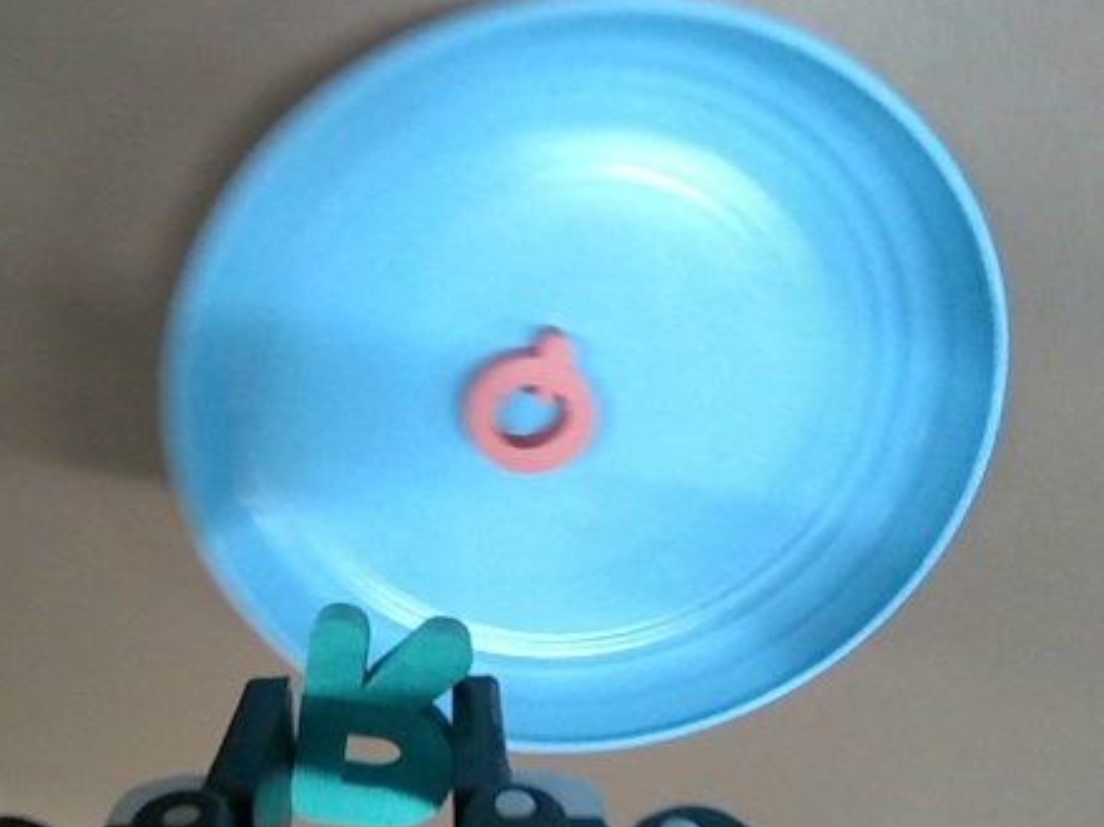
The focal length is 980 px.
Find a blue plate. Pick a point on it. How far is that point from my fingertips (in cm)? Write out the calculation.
Where the fingertips would meet: at (371, 725), depth ≈ 16.4 cm
Blue plate: at (667, 179), depth ≈ 22.6 cm
Ahead = object depth - fingertip depth = 22.6 - 16.4 = 6.2 cm
Right of the fingertips ≈ 6.5 cm
Down from the fingertips ≈ -10.4 cm
Total distance = √(ahead² + right² + down²) = √(6.2² + 6.5² + (-10.4)²) = 13.7 cm
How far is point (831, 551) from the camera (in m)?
0.26
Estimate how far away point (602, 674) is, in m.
0.27
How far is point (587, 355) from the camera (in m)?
0.24
